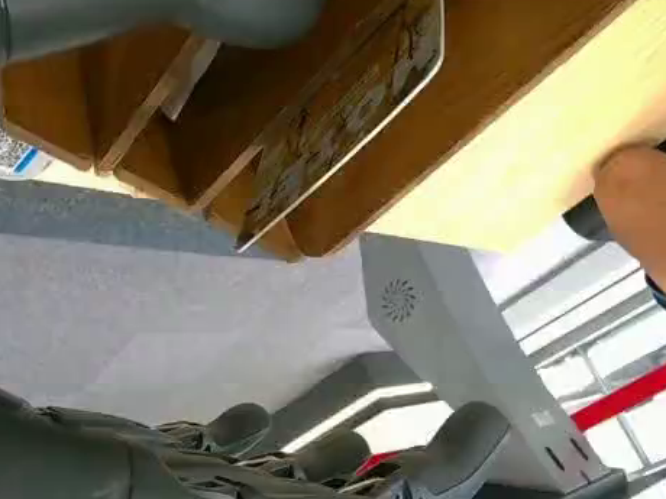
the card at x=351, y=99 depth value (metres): 0.115
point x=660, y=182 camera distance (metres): 0.497
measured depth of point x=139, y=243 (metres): 1.693
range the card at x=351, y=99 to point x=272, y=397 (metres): 3.302
